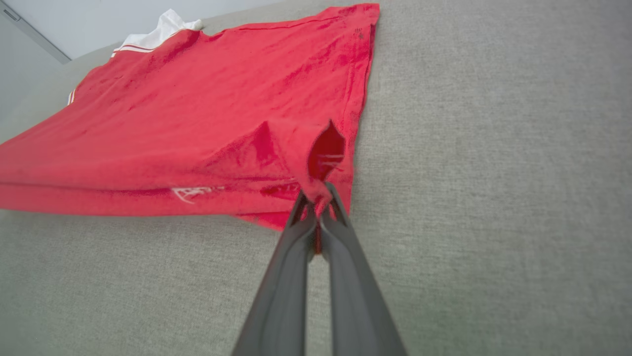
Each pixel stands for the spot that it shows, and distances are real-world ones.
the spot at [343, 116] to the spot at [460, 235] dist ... 11 centimeters
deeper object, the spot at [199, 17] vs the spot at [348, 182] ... The spot at [199, 17]
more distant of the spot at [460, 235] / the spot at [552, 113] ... The spot at [552, 113]
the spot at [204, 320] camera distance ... 15 centimeters
